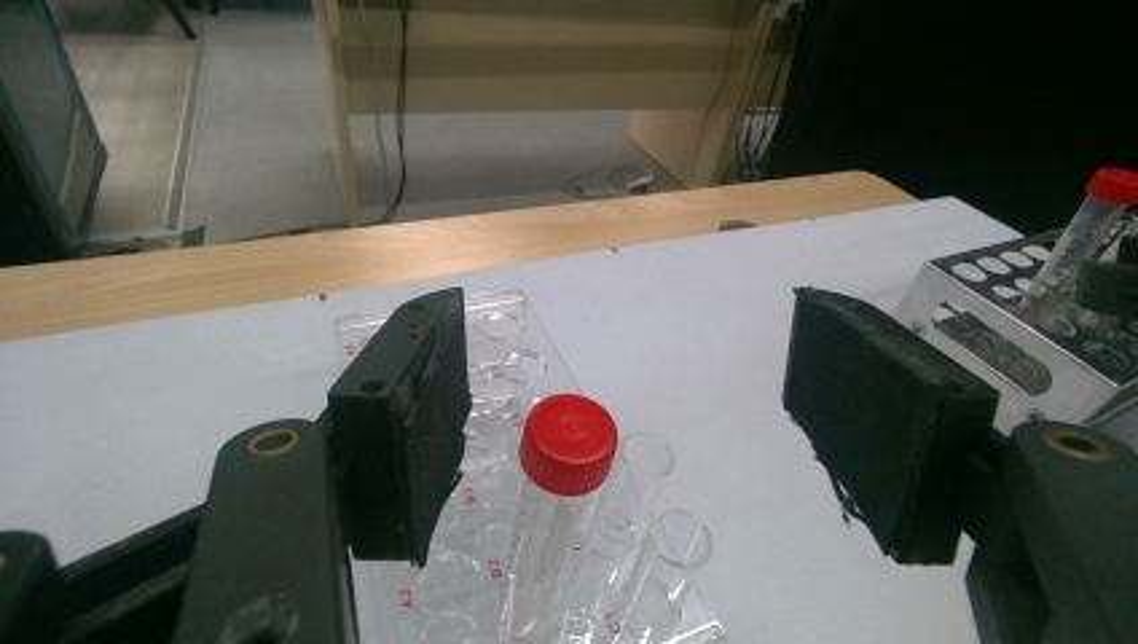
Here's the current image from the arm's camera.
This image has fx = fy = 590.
i wonder if the red cap at [567, 452] is wider than 0.9 centimeters
True or false?
Answer: true
From where this photo was taken, how far away is the red cap at [567, 452]? (Unit: centimeters)
Answer: Somewhere near 12.3 centimeters.
